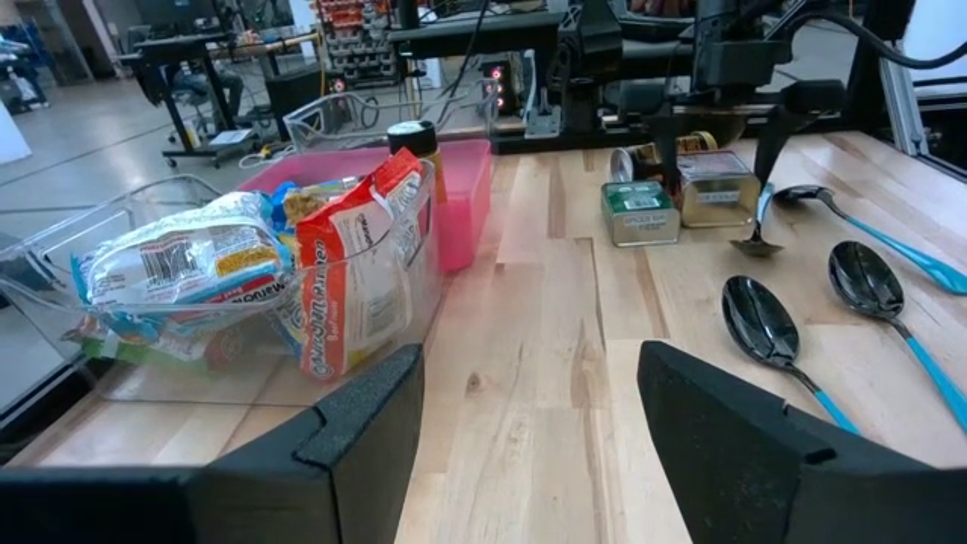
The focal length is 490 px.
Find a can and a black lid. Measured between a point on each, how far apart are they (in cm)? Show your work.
Can: at (642, 218), depth ≈ 42.8 cm
Black lid: at (411, 135), depth ≈ 44.5 cm
Gap across the image ≈ 21.9 cm
Depth gap = 44.5 − 42.8 = 1.7 cm
Distance = √(gap across the image² + depth gap²) = √(21.9² + 1.7²) = 22.0 cm
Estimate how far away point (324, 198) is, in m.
0.398
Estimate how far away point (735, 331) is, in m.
0.306
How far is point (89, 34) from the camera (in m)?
4.537
